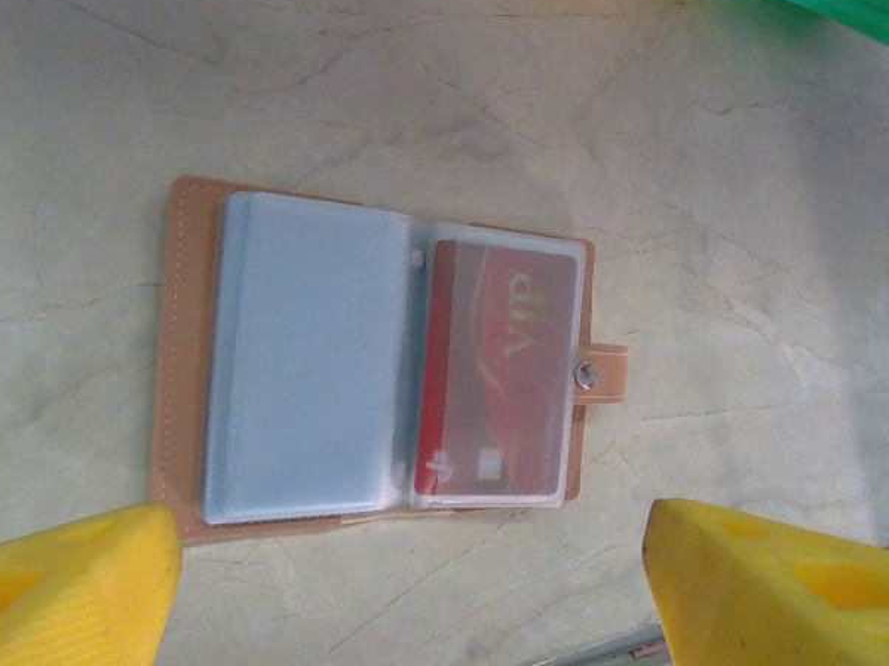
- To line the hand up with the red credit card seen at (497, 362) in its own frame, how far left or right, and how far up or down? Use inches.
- 1.2 in right, 1.2 in down.
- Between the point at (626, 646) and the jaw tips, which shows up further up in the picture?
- The jaw tips.
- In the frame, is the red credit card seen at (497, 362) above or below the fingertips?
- Above.
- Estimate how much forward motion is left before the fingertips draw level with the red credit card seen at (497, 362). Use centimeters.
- 10.5 cm.
